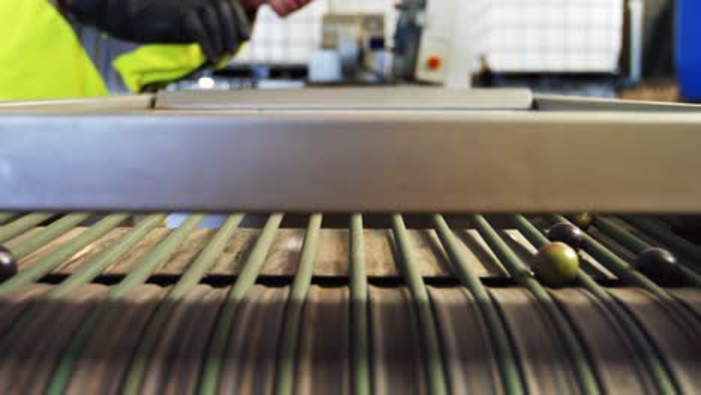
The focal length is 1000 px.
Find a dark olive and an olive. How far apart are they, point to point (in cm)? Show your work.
Dark olive: at (659, 267), depth ≈ 42.9 cm
Olive: at (556, 264), depth ≈ 42.6 cm
Gap across the image ≈ 4.5 cm
Depth gap = 42.9 − 42.6 = 0.3 cm
Straight-line distance = √(gap across the image² + depth gap²) = √(4.5² + 0.3²) = 4.5 cm
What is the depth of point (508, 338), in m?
0.378
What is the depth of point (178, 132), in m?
0.304
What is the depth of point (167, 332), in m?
0.380
